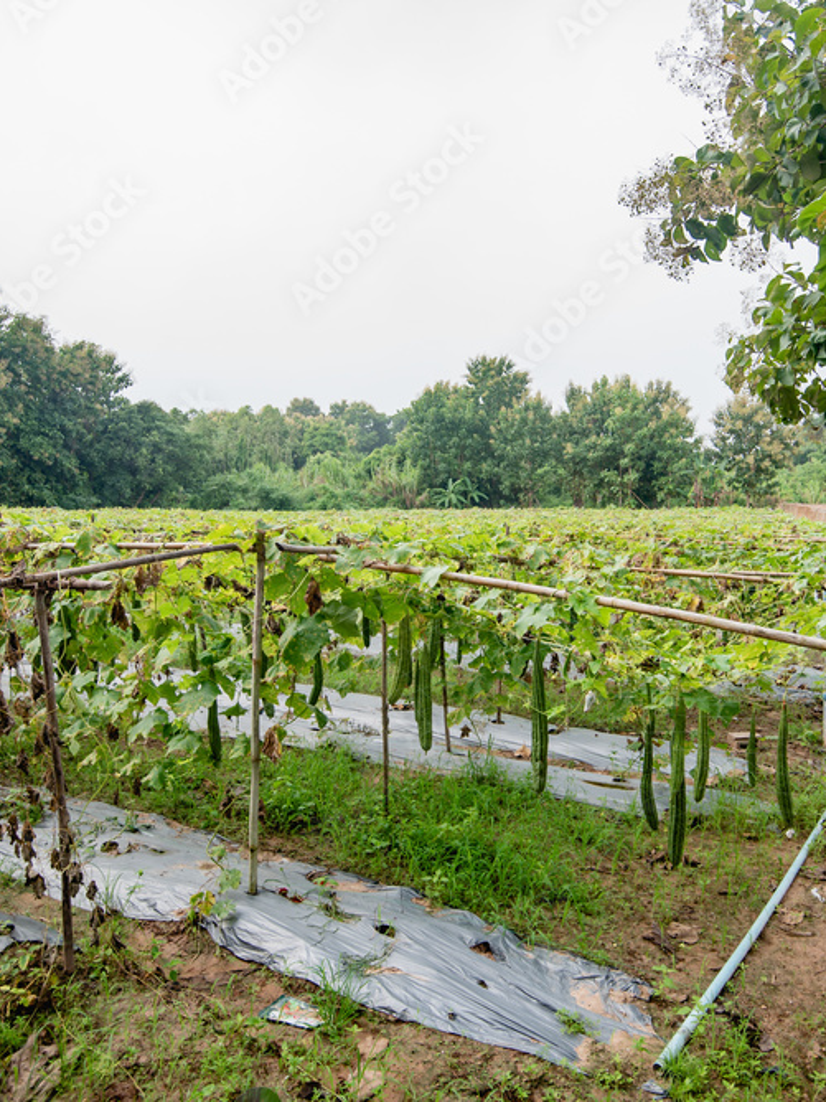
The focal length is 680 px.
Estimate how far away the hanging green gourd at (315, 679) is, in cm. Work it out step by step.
Opposite edges: (321, 653), (313, 706)
Real size ≈ 31.2 cm
Size in pixels = √((321 - 313)² + (706 - 653)²) = 54 px
Depth = focal length · real size / size in pixels = 680 · 31.2 / 54 = 392.9 cm
